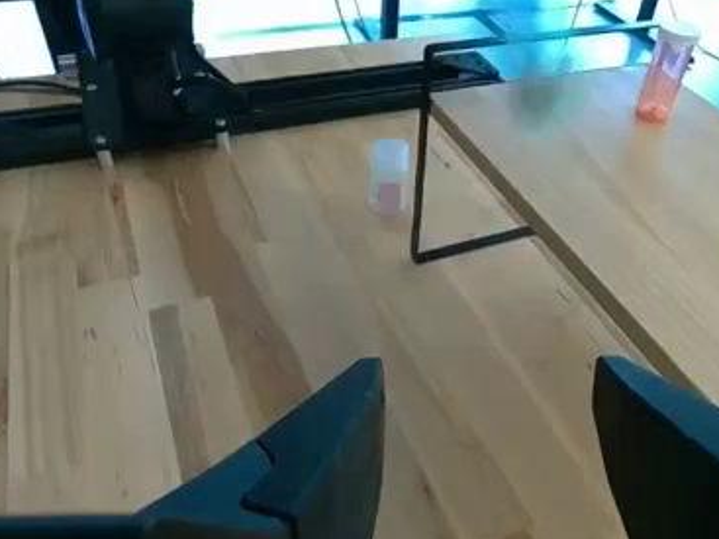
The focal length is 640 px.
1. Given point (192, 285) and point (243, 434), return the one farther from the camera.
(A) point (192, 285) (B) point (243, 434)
(A)
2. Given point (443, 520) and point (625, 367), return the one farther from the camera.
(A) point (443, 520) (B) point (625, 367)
(A)
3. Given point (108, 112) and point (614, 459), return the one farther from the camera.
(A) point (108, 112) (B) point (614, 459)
(A)
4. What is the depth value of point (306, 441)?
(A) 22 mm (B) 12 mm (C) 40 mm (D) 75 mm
(D)
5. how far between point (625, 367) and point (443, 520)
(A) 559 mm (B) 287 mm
(B)
